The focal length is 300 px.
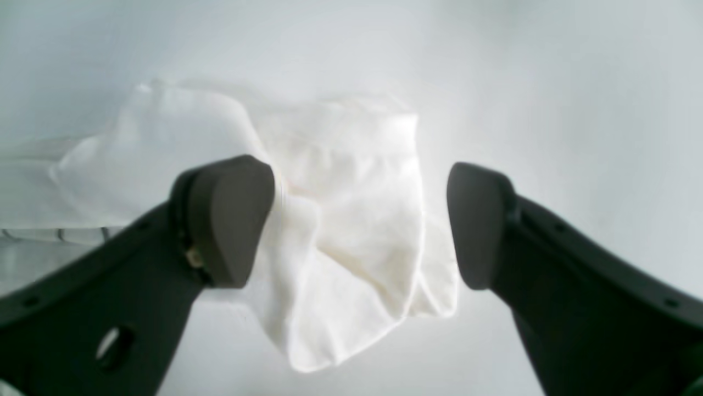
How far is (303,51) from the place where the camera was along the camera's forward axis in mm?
221

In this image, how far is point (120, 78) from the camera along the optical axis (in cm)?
23.4

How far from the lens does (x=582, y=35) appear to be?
0.667 feet

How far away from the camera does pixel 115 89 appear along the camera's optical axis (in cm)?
23.5

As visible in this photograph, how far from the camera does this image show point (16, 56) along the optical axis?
244 mm

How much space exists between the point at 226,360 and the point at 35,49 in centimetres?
29.5

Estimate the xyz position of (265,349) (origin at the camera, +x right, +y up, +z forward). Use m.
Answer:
(-0.067, -0.117, 0.233)

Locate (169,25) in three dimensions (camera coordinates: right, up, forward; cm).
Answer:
(-14.0, 13.2, 22.8)

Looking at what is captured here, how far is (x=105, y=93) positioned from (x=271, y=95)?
136 millimetres

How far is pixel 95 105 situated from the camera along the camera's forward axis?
23.7 cm

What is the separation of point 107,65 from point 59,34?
51mm

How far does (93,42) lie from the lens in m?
0.23

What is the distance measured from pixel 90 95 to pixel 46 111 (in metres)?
0.04

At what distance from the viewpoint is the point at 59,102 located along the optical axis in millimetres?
240

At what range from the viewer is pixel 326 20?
21.9 cm

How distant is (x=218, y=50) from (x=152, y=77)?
5.7 centimetres

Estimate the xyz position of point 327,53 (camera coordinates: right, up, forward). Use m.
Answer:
(-0.018, 0.106, 0.220)

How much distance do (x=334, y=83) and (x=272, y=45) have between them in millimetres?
55
